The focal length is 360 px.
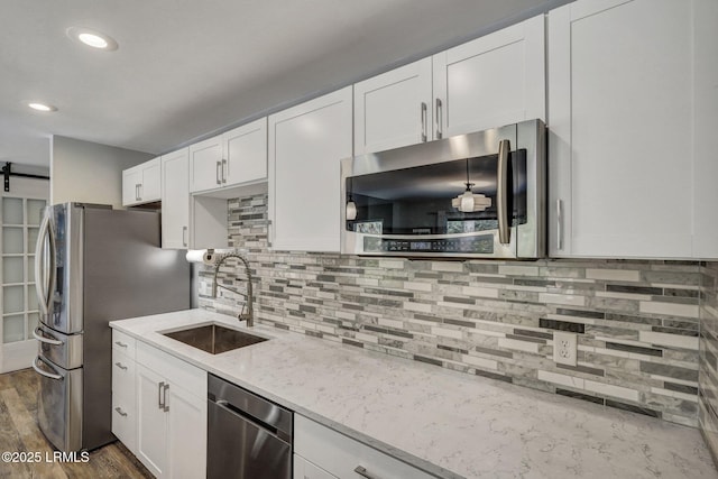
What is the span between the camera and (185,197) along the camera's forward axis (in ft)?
8.17

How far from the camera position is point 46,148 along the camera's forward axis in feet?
11.0

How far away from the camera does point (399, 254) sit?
1.30 meters

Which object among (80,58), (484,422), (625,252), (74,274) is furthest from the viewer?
(74,274)

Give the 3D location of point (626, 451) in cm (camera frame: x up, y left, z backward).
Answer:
(-58, -73, -98)

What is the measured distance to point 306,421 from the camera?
4.06 ft

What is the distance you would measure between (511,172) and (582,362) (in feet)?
2.45

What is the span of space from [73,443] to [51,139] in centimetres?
236

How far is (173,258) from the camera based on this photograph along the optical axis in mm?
2896

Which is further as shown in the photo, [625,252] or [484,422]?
[484,422]

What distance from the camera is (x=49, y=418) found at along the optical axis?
8.50ft

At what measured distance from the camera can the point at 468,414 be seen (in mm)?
1176

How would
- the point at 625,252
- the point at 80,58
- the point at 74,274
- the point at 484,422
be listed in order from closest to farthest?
the point at 625,252 → the point at 484,422 → the point at 80,58 → the point at 74,274

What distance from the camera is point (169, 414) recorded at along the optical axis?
1920 mm

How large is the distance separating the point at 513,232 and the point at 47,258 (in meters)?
3.05

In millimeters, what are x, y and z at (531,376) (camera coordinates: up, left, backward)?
(-522, -656, -1365)

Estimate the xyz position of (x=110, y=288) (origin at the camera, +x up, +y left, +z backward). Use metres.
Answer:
(-0.35, 1.76, -2.54)

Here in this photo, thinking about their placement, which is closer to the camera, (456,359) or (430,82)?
(430,82)

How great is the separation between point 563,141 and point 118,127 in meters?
2.98

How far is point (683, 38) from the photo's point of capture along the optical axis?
87cm

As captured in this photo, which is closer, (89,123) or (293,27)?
(293,27)

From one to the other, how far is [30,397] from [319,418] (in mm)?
3747

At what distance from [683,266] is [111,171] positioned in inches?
153
